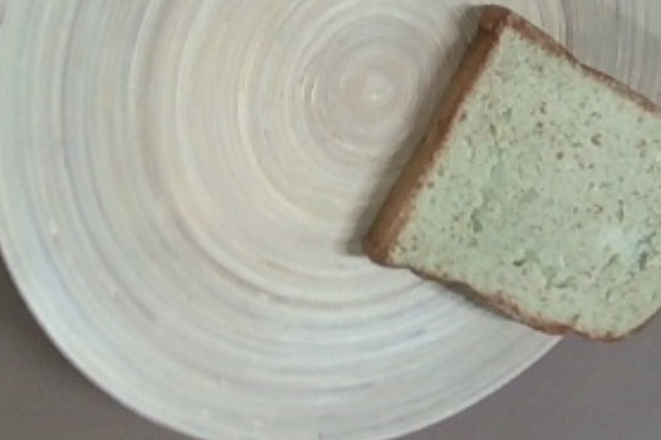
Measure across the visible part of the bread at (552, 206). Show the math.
Physical span ≈ 11.0 cm
Endpoints: (499, 309), (617, 84)
Span in the image = √((617 − 499)² + (309 − 84)²) = 254 px
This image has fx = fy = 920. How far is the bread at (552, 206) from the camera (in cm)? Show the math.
Depth = focal length × physical span / span in the image = 920 × 11.0 / 254 = 39.8 cm
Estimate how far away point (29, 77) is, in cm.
28.9
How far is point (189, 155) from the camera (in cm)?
34.7
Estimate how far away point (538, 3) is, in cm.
38.8
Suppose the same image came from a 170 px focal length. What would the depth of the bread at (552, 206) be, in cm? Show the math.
Depth = focal length × physical span / span in the image = 170 × 11.0 / 254 = 7.4 cm
